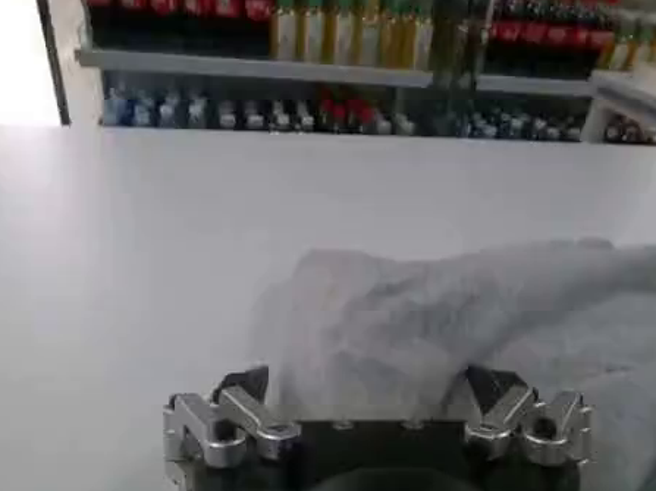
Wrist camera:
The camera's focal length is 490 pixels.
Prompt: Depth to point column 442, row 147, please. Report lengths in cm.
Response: Relative to the camera, point column 442, row 147 sits at a depth of 57.6 cm.

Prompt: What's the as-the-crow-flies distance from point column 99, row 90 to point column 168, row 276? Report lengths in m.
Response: Measured in 3D, the distance from point column 99, row 90 to point column 168, row 276 is 1.270 m.

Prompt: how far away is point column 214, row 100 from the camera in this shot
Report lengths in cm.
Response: From where the picture was taken, point column 214, row 100 is about 139.5 cm away.

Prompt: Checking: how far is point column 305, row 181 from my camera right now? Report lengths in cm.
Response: Measured from the camera, point column 305, row 181 is 45.7 cm away.

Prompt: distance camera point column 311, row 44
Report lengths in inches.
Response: Looking through the camera, point column 311, row 44 is about 48.6 in away.

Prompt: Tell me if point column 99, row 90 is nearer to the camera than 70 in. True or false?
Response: True.

